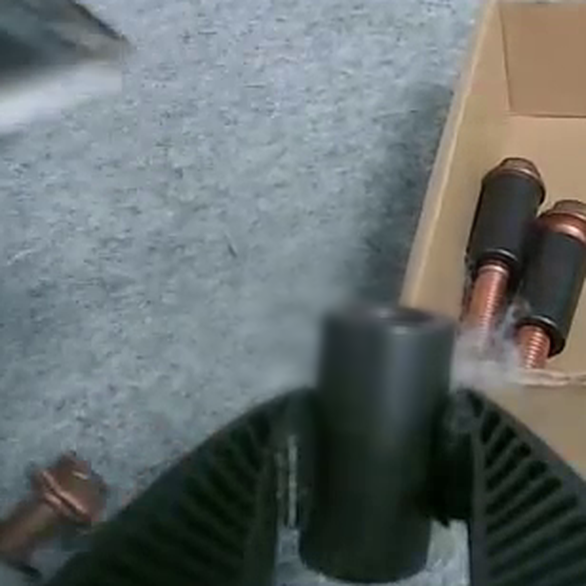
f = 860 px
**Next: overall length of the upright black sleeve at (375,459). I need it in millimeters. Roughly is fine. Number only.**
38

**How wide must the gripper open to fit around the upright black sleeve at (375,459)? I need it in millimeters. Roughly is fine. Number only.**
17

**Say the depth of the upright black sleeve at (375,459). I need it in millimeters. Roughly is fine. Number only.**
117

